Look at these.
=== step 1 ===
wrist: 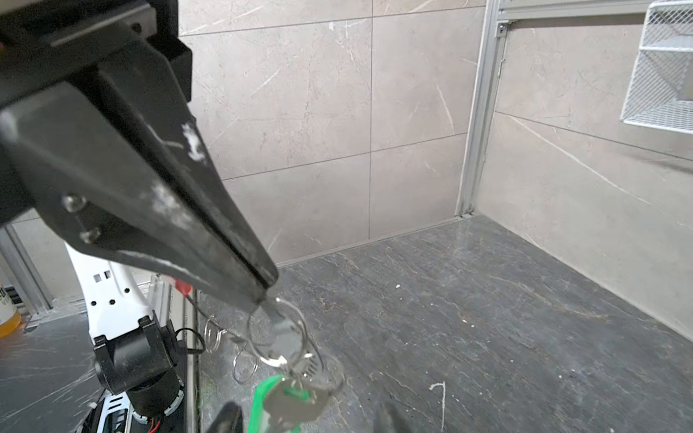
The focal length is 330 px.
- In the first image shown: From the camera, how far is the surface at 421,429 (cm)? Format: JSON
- {"result_cm": 42.7}
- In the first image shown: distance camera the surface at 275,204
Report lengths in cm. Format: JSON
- {"result_cm": 75.0}
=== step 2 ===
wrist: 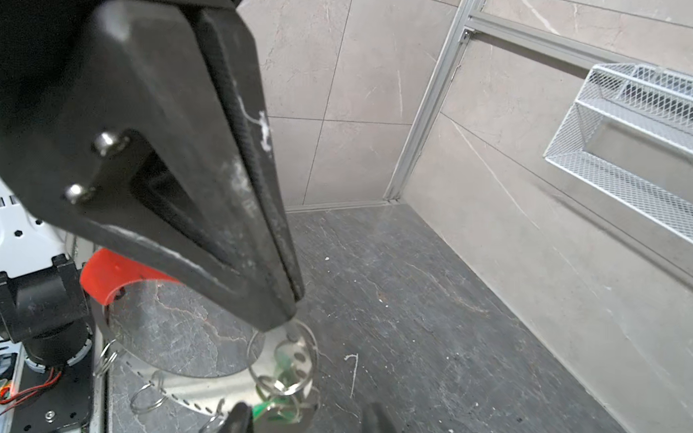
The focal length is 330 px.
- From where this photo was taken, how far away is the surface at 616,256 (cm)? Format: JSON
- {"result_cm": 60.0}
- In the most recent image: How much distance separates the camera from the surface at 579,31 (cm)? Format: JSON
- {"result_cm": 63.3}
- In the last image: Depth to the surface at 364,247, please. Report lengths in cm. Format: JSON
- {"result_cm": 73.9}
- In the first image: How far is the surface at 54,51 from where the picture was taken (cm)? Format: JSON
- {"result_cm": 8.6}
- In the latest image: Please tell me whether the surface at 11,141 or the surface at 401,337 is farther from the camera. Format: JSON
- {"result": "surface at 401,337"}
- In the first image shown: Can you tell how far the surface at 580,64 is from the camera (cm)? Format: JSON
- {"result_cm": 66.1}
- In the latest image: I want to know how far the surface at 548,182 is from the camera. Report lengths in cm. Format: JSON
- {"result_cm": 68.2}
